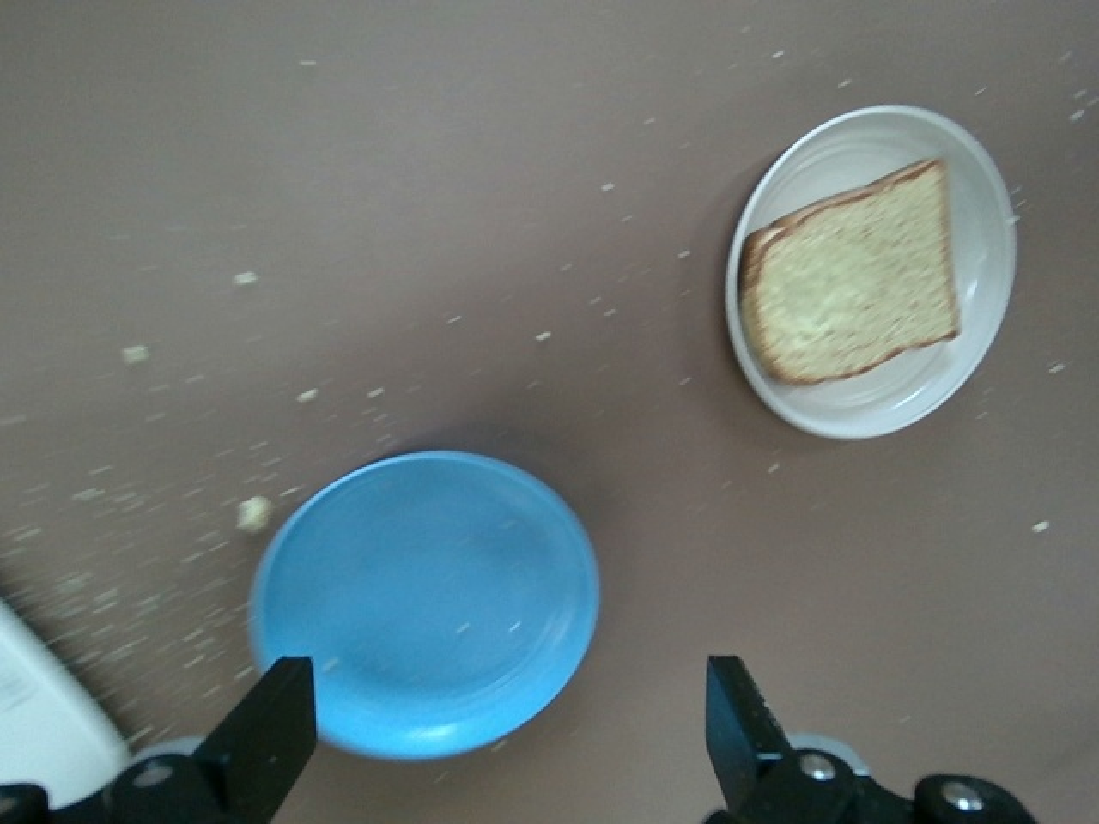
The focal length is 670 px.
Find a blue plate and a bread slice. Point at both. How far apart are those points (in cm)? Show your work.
Blue plate: at (433, 579), depth ≈ 40.5 cm
Bread slice: at (849, 275), depth ≈ 40.3 cm
Difference in the image plane ≈ 31.3 cm
Depth difference = 40.5 - 40.3 = 0.2 cm
Distance = √(difference in the image plane² + depth difference²) = √(31.3² + 0.2²) = 31.3 cm
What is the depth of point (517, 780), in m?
0.460
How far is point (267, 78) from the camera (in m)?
0.331
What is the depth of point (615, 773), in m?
0.477
